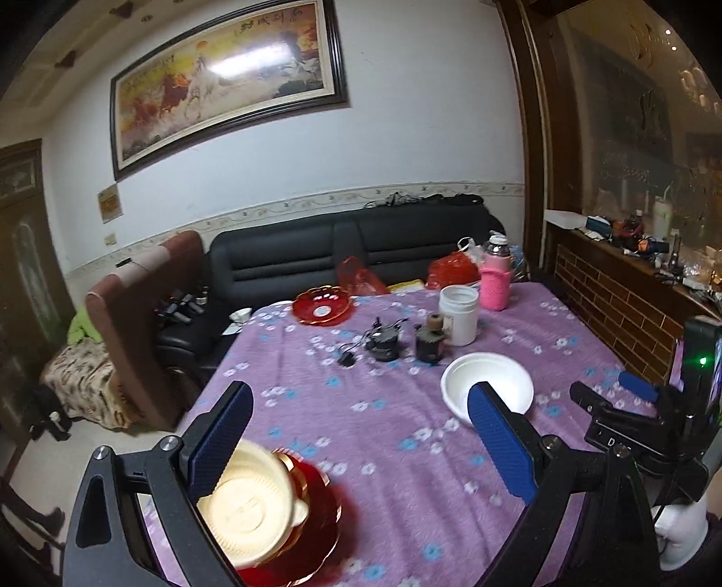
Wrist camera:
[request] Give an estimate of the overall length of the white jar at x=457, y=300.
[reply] 128 mm
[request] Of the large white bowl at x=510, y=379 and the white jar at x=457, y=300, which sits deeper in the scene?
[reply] the white jar
